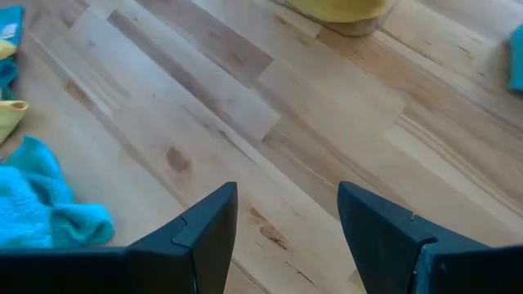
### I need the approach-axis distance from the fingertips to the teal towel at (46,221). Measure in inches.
4.5 in

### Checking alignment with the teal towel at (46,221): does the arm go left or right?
left

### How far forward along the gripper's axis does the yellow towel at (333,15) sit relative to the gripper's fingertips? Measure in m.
0.217 m

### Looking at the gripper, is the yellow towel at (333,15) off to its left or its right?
right

